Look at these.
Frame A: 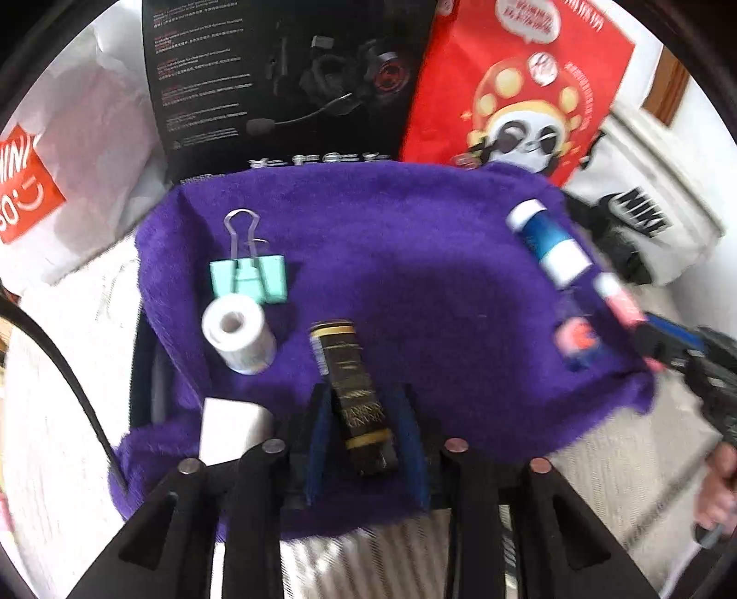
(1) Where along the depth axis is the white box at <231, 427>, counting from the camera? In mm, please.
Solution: 100 millimetres
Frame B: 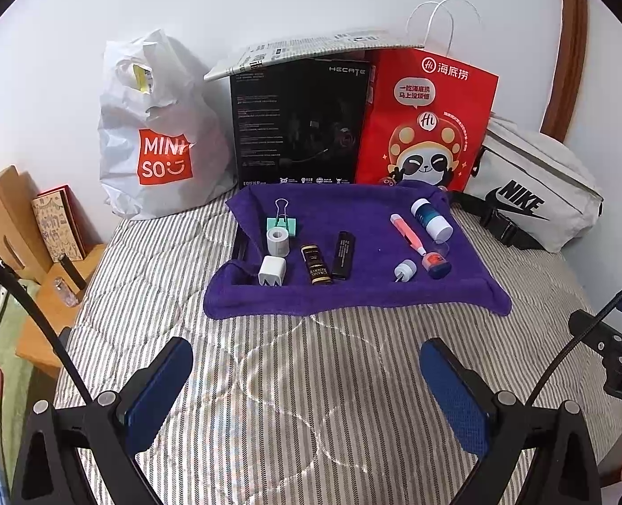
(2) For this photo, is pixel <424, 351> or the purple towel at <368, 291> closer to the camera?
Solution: Pixel <424, 351>
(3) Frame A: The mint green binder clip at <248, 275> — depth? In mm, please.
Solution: 146 millimetres
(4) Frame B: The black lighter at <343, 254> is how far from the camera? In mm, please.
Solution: 354 millimetres
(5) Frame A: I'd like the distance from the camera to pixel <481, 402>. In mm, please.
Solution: 146 millimetres
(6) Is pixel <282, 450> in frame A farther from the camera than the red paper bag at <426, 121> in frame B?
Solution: No
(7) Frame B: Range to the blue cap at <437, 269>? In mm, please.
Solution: 335 millimetres
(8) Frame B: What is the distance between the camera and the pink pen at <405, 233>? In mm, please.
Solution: 396 millimetres
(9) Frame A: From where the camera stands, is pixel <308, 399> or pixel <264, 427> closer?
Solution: Pixel <264, 427>
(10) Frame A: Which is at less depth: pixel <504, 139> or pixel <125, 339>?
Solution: Pixel <125, 339>
